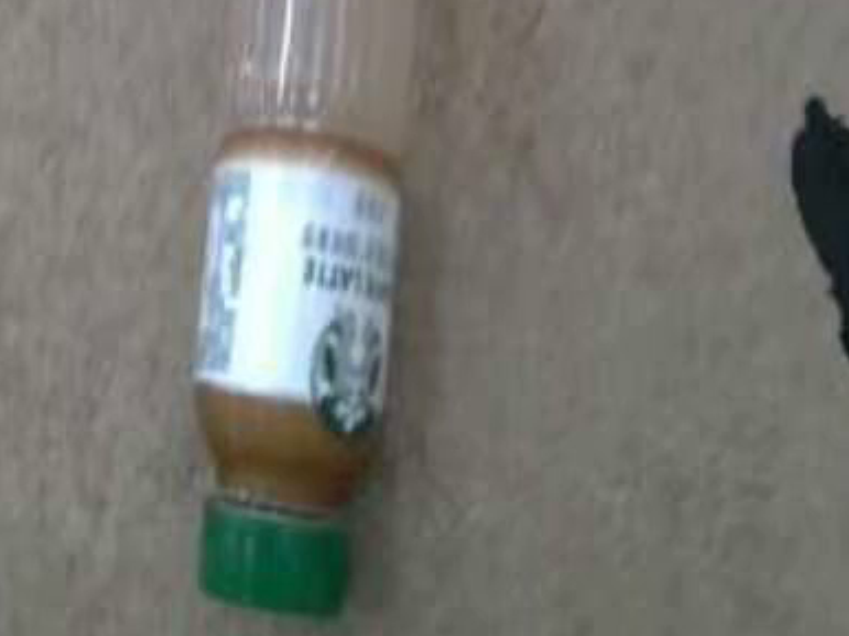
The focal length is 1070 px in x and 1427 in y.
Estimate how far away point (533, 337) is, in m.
0.281
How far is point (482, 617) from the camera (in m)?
0.274
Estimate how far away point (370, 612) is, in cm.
28.8
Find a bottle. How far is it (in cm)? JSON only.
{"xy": [302, 229], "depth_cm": 26.6}
